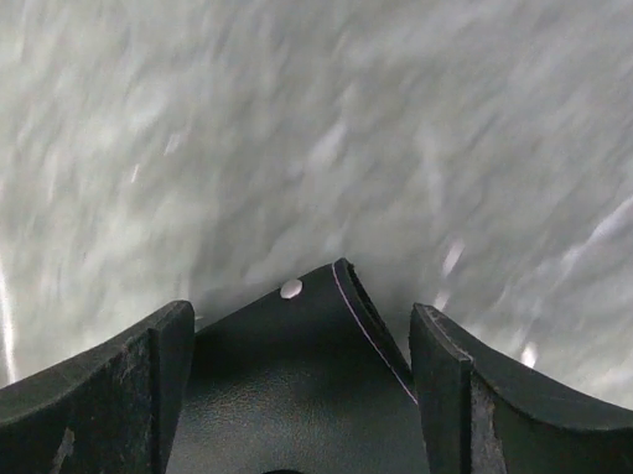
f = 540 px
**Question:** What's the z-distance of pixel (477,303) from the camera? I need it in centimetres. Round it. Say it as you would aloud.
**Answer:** Fifteen centimetres.

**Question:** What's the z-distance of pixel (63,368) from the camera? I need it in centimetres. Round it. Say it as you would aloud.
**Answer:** Ten centimetres.

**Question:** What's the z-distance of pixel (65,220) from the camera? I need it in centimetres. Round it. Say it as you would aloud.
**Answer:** Fifteen centimetres.

